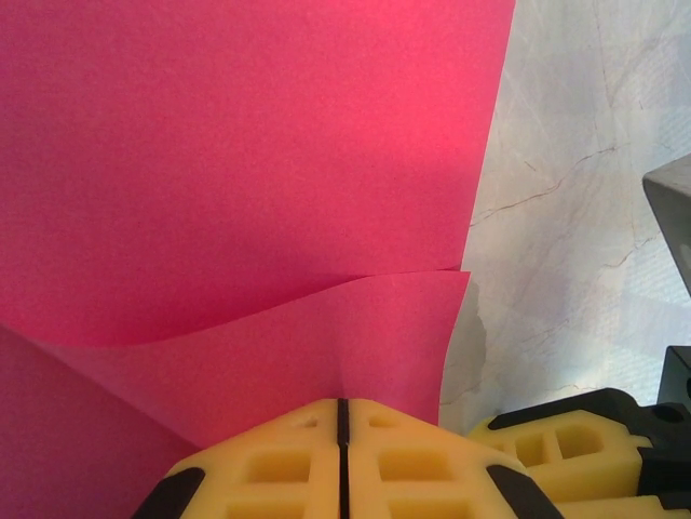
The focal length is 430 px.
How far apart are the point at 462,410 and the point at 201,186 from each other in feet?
0.333

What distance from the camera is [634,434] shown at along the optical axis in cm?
10.1

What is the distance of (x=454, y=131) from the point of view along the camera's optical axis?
96 mm

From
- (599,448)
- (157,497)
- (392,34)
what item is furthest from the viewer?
(599,448)

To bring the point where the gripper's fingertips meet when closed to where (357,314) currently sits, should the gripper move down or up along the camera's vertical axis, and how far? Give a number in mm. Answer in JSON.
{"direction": "up", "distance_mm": 24}

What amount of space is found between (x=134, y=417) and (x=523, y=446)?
9.9cm

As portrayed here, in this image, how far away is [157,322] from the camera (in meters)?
0.066

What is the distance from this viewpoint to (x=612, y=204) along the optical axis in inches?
6.22

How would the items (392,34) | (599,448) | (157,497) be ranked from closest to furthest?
(157,497) < (392,34) < (599,448)

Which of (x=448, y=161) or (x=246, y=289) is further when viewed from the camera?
(x=448, y=161)

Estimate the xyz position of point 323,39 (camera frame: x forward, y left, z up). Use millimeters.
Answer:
(71, 3, 37)

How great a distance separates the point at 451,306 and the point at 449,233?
0.065ft

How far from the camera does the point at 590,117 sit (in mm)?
133

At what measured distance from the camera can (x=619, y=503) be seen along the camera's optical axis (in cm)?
8.9

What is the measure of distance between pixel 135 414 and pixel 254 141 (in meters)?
0.047

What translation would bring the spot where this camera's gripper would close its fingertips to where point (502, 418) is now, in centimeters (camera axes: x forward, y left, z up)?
(3.2, -4.8, -1.2)

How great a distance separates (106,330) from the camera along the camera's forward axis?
6.1 centimetres

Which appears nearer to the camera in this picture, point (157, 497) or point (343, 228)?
point (157, 497)

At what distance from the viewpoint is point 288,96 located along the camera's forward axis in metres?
0.070

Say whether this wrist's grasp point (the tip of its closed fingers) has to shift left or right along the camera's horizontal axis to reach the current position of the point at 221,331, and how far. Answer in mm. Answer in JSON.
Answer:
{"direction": "left", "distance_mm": 21}

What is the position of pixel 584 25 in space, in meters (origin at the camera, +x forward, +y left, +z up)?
(0.120, -0.070, 0.067)

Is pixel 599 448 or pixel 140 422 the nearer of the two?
pixel 140 422

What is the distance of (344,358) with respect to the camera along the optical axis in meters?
0.089

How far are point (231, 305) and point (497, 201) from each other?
77 mm

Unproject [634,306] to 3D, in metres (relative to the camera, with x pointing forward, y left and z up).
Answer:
(0.199, -0.140, -0.022)

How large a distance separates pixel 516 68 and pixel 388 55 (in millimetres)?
45

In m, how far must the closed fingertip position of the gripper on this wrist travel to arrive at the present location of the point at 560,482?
0.055
